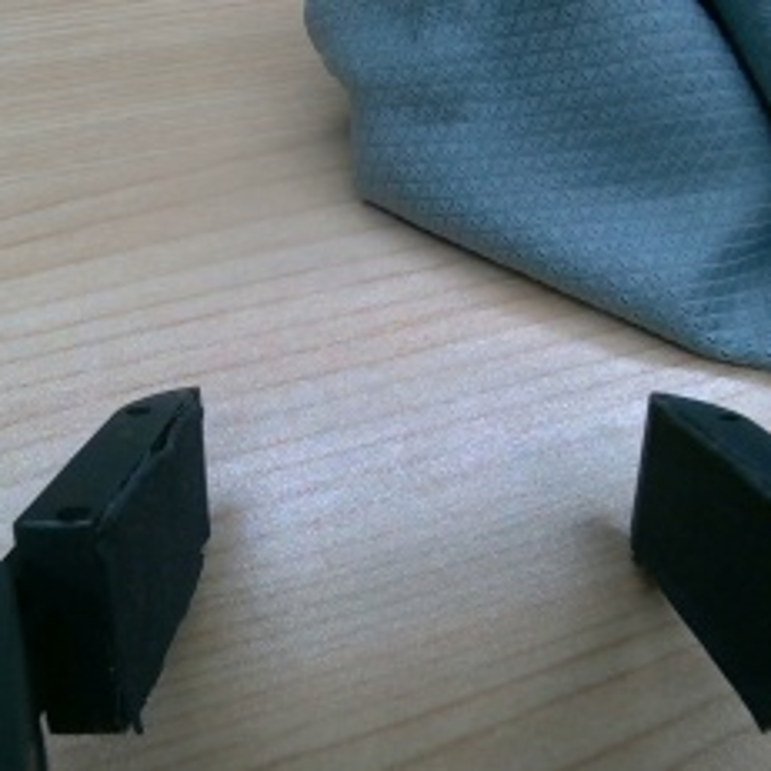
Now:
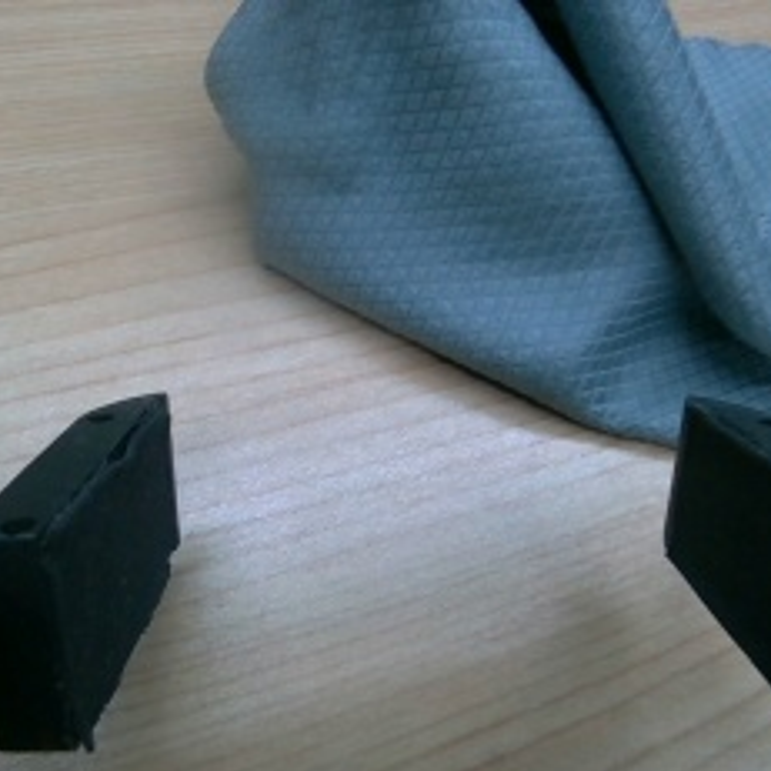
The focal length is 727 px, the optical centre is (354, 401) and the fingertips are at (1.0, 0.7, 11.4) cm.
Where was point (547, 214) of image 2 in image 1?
[660, 134]
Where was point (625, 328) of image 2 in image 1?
[741, 253]
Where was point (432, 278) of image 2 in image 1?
[540, 205]
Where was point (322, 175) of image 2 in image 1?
[427, 103]
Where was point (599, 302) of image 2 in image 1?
[714, 225]
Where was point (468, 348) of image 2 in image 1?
[577, 276]
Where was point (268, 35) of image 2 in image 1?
out of view
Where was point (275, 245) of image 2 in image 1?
[378, 179]
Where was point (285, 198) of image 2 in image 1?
[390, 129]
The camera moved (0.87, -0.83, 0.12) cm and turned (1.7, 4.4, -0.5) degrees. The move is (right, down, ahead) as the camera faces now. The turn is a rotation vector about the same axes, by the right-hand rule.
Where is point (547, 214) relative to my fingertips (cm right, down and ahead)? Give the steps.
Match in image 1: (660, 134)
Lens distortion: small
Without the rotation = (660, 134) rotated by (-1.7, -4.4, 0.5) degrees = (596, 168)
Disparity in x = 596 − 547 = 49 px
Pixels from centre = 596 − 354 = 242 px
Depth = (focal length × move right − pixels from centre × move ahead) / disparity = (727 × 0.87 − 242 × 0.12) / 49 = (632.49 − 29.04) / 49 = 603.45 / 49 = 12.3 cm
Right of the camera = (x − centre x) × depth / focal length = (547 − 354) × 12.3 / 727 = 3.3 cm
Down from the camera = (y − centre y) × depth / focal length = (214 − 401) × 12.3 / 727 = -3.2 cm
From the fingertips = (right, down, depth) − fingertips = (3.3, -3.2, 12.3) − (1.0, 0.7, 11.4) = (2.3, -3.9, 0.9) cm
Would closing now pinch that exact spot? no
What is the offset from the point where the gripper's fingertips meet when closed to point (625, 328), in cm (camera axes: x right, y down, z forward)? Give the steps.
Match in image 1: (741, 253)
Lens distortion: small
Without the rotation = (741, 253) rotated by (-1.7, -4.4, 0.5) degrees = (671, 283)
Disparity in x = 671 − 625 = 46 px
Pixels from centre = 671 − 354 = 317 px
Depth = (focal length × move right − pixels from centre × move ahead) / disparity = (727 × 0.87 − 317 × 0.12) / 46 = (632.49 − 38.04) / 46 = 594.45 / 46 = 12.9 cm
Right of the camera = (x − centre x) × depth / focal length = (625 − 354) × 12.9 / 727 = 4.8 cm
Down from the camera = (y − centre y) × depth / focal length = (328 − 401) × 12.9 / 727 = -1.3 cm
From the fingertips = (right, down, depth) − fingertips = (4.8, -1.3, 12.9) − (1.0, 0.7, 11.4) = (3.8, -2.0, 1.5) cm
Would closing now pinch that exact spot? no
